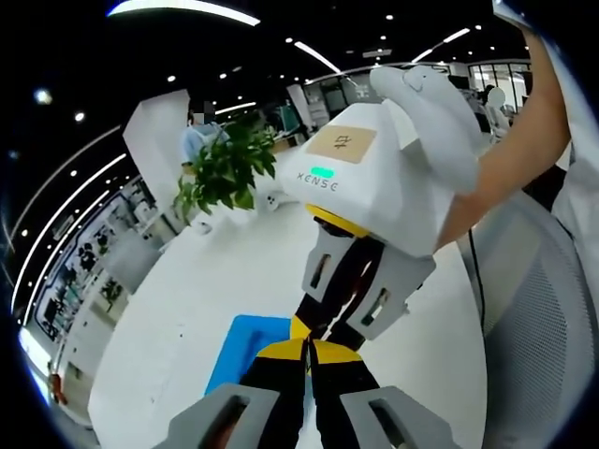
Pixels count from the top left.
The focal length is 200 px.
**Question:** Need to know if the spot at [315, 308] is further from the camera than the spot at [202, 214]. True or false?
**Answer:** False

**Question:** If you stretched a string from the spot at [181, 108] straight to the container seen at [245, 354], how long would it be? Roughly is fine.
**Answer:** 141 in

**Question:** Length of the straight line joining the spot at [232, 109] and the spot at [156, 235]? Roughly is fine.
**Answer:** 137 in

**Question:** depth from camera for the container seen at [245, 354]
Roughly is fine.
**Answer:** 11 in

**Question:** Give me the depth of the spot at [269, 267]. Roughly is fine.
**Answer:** 18 in

